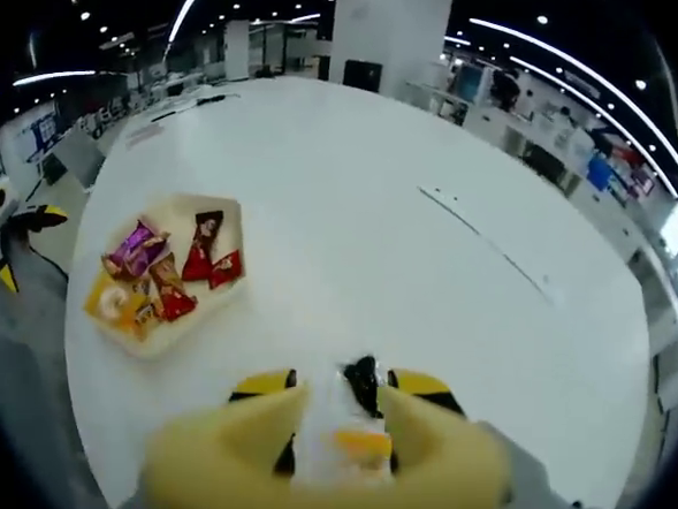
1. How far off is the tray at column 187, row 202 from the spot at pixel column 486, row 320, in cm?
Roughly 38.8 cm in a straight line.
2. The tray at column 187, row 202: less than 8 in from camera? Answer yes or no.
no
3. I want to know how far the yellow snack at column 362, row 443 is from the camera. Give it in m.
Around 0.134 m.
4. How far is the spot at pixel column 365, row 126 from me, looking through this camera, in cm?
About 58.2 cm from the camera.
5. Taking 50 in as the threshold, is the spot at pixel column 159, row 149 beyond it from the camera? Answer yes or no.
no
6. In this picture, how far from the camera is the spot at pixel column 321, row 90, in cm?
It's about 94.4 cm away.
